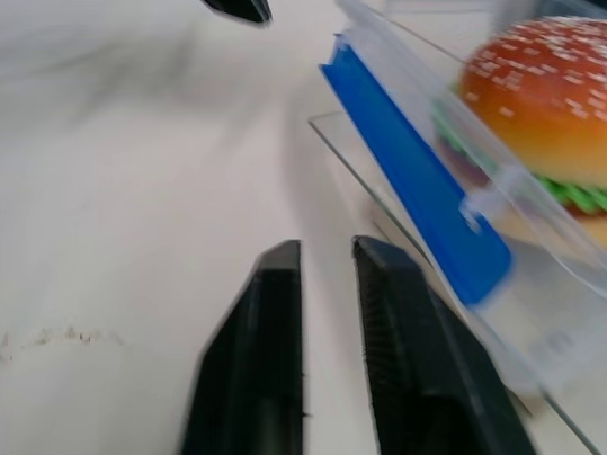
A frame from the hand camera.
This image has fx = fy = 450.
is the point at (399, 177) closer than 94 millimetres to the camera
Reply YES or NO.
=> NO
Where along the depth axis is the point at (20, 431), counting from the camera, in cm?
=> 16.4 centimetres
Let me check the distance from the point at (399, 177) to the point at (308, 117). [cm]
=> 15.4 centimetres
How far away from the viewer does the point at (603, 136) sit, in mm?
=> 157 millimetres
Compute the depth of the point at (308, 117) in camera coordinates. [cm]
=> 31.7 centimetres
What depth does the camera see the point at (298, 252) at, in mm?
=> 86 millimetres
